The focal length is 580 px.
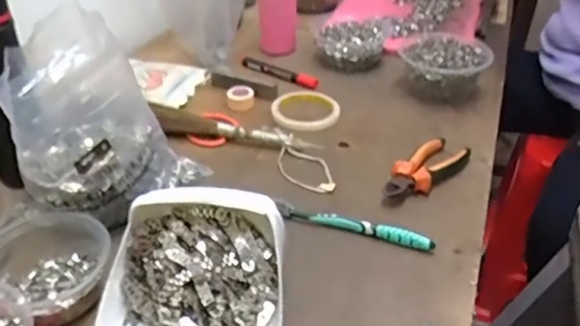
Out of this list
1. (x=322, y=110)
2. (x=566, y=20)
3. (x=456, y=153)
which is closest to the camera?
(x=456, y=153)

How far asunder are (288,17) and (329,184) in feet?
1.305

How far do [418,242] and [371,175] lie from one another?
13.6 centimetres

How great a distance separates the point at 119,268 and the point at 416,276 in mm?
290

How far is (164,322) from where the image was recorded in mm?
495

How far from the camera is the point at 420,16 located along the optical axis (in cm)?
113.3

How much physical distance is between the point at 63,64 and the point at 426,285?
1.320ft

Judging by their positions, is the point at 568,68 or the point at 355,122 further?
the point at 568,68

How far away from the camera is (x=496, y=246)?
1377 mm

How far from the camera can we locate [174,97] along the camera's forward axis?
0.848m

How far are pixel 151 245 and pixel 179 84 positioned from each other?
0.397 m

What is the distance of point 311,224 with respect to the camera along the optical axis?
0.632 metres

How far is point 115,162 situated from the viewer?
58.1cm

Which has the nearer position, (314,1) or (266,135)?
(266,135)

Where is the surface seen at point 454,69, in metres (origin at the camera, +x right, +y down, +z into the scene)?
(0.241, -0.137, 0.849)

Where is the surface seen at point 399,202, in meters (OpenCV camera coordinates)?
(0.125, 0.045, 0.659)

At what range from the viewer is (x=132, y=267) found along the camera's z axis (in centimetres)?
52.9

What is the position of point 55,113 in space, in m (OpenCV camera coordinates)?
(-0.253, -0.053, 0.624)

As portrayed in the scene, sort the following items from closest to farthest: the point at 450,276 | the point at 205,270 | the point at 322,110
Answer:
the point at 205,270 < the point at 450,276 < the point at 322,110

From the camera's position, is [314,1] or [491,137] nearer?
[491,137]

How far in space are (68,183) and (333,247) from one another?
27.1 centimetres

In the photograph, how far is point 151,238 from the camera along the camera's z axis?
0.536m

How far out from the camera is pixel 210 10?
36.99 inches
